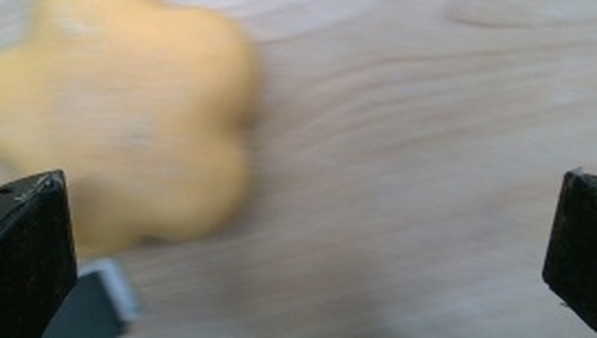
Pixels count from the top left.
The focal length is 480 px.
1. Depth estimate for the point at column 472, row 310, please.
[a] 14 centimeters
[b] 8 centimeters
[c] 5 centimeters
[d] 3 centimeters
a
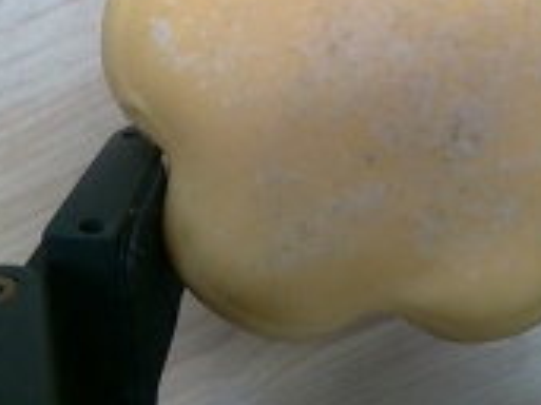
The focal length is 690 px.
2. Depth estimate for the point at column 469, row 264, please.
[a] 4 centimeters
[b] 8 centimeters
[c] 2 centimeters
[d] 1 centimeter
b
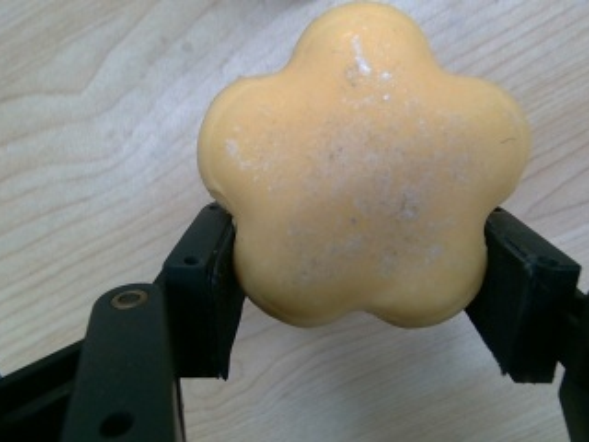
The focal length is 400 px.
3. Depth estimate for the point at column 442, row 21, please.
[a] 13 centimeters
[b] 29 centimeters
a
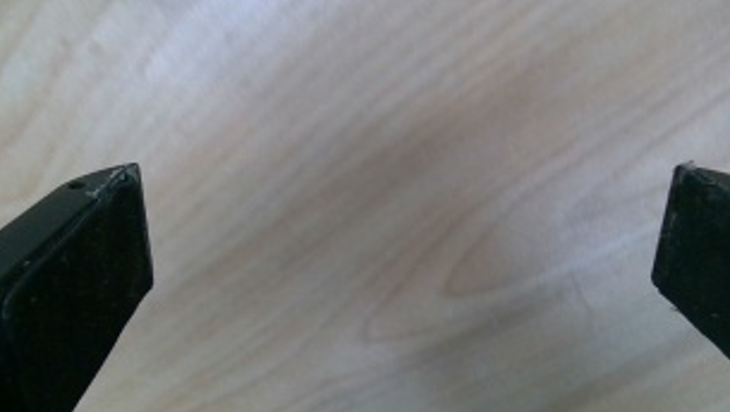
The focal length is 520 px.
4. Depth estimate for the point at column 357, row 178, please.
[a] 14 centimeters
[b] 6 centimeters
a
